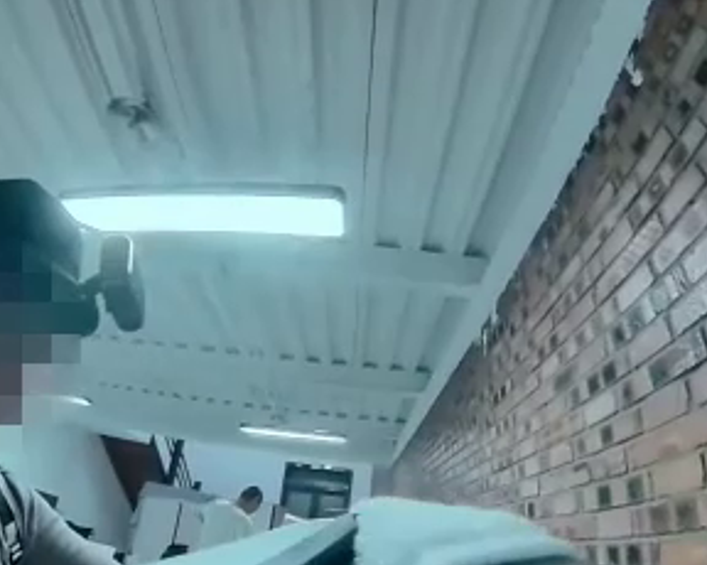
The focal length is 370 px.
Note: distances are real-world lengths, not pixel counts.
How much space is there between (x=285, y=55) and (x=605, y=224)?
1.142m

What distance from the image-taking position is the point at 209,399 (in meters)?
4.380

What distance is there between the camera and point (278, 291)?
7.832 ft

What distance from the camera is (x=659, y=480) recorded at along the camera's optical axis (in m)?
0.453

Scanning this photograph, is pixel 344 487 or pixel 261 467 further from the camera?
pixel 261 467

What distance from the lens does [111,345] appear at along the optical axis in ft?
10.908

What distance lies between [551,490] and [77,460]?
22.773ft

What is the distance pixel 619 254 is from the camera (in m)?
0.689

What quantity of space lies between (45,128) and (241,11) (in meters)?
1.143

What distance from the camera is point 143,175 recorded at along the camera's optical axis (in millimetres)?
1674

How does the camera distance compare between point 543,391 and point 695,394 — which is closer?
point 695,394

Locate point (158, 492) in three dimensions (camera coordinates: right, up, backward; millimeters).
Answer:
(-3231, -3330, -5057)

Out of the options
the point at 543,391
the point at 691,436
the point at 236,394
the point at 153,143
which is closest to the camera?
the point at 691,436

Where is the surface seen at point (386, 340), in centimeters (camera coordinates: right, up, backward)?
(24.8, -42.9, -273.3)

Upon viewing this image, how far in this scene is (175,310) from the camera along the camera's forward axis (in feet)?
8.911

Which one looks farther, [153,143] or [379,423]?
[379,423]

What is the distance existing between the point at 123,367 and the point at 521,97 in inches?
154.21

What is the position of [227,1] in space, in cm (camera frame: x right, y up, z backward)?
(-41.3, 93.9, -107.6)

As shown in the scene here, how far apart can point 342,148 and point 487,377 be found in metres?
1.116

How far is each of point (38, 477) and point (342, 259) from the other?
18.622ft

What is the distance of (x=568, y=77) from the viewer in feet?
3.734

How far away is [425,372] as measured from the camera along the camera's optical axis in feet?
10.237

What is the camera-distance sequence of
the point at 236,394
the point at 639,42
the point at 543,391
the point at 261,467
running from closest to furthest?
the point at 639,42 → the point at 543,391 → the point at 236,394 → the point at 261,467
